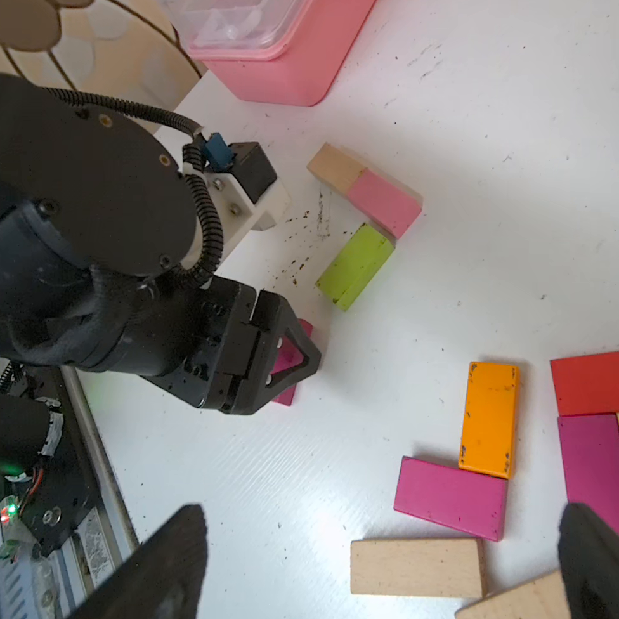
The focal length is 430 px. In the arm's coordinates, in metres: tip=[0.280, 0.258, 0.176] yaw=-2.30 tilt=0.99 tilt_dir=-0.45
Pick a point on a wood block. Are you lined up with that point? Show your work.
Wood block: pixel (335, 165)
Spot straight below the gripper: (491, 529)
Gap right in the picture ~ -0.103 m
Gap up in the picture ~ 0.264 m
Picture right, in the arm's axes = (cos(yaw), sin(yaw)) = (cos(-2.30), sin(-2.30)) = (-0.666, -0.746)
Picture up, in the arm's axes = (-sin(yaw), cos(yaw)) = (0.746, -0.666)
Move = gap right * picture right + gap up * picture up = -0.103 * (-0.666, -0.746) + 0.264 * (0.746, -0.666) = (0.266, -0.099) m
New position = tip + move = (0.280, 0.258) + (0.266, -0.099) = (0.546, 0.159) m
Length of the move = sqrt(0.266**2 + (-0.099)**2) = 0.284 m
Lined up (within 0.02 m)? 0.284 >= 0.02, so no
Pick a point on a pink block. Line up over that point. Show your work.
Pink block: pixel (388, 205)
Spot straight below the gripper: (491, 529)
Gap right in the picture ~ -0.053 m
Gap up in the picture ~ 0.208 m
Picture right, in the arm's axes = (cos(yaw), sin(yaw)) = (cos(-2.30), sin(-2.30)) = (-0.666, -0.746)
Picture up, in the arm's axes = (-sin(yaw), cos(yaw)) = (0.746, -0.666)
Move = gap right * picture right + gap up * picture up = -0.053 * (-0.666, -0.746) + 0.208 * (0.746, -0.666) = (0.190, -0.099) m
New position = tip + move = (0.280, 0.258) + (0.190, -0.099) = (0.470, 0.159) m
Length of the move = sqrt(0.190**2 + (-0.099)**2) = 0.214 m
Lined up before the move (within 0.02 m)? 0.214 >= 0.02, so no
